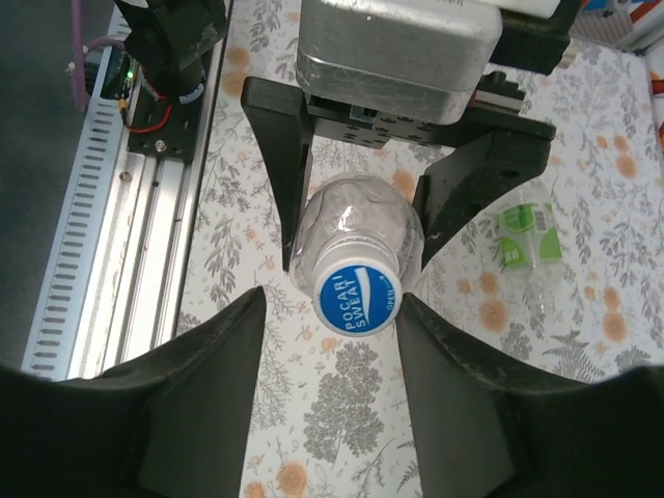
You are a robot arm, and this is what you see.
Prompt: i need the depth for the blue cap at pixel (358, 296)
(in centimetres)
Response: I'd say 13.1 cm.

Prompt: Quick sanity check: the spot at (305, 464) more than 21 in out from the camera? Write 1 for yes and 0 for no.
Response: 0

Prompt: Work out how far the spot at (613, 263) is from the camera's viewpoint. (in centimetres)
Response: Roughly 59.4 cm from the viewpoint.

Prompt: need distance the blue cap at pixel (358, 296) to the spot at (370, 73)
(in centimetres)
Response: Just about 6.8 cm.

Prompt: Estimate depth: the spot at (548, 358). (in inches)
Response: 20.8 in from the camera.

